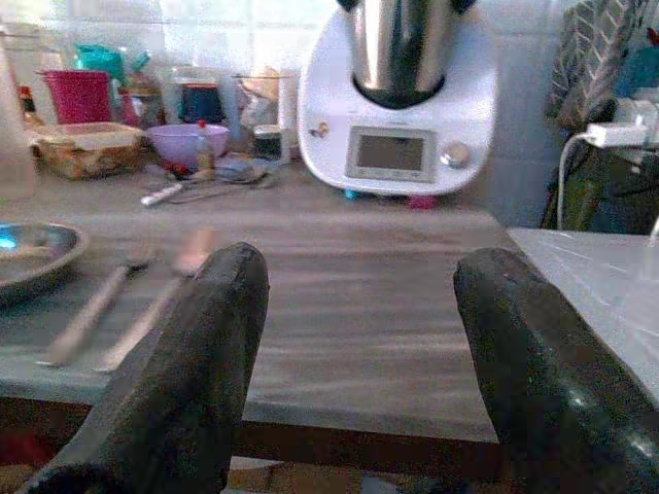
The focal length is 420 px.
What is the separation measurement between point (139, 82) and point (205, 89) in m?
0.13

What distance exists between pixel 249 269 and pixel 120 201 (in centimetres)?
53.3

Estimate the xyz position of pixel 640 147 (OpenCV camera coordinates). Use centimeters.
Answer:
(41.7, -12.8, 55.1)

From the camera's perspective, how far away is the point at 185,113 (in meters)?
0.80

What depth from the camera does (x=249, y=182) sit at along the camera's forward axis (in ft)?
2.12

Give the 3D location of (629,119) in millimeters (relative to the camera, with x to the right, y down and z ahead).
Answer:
(430, -177, 590)

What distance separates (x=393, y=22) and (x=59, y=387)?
55.9cm

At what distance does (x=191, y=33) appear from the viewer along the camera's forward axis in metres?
0.79

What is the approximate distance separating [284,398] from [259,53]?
722 mm

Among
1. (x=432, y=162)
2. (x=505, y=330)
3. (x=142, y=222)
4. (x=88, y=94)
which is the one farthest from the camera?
(x=88, y=94)

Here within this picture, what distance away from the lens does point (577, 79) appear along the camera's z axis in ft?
2.20

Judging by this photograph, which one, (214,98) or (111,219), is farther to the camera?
(214,98)

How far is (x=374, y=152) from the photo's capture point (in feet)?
1.92

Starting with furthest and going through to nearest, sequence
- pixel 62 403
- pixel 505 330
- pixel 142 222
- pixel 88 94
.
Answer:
pixel 88 94, pixel 142 222, pixel 62 403, pixel 505 330

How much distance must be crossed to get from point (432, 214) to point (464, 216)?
0.04m

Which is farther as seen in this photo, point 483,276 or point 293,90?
point 293,90

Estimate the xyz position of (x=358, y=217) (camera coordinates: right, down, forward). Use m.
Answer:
(0.036, -0.032, 0.517)

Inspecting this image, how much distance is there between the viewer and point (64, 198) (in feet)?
1.81

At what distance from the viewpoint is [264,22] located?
2.523 ft

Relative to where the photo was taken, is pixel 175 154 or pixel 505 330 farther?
pixel 175 154

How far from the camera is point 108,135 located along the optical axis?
25.08 inches

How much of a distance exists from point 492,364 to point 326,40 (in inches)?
26.14

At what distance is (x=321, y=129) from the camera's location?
605mm
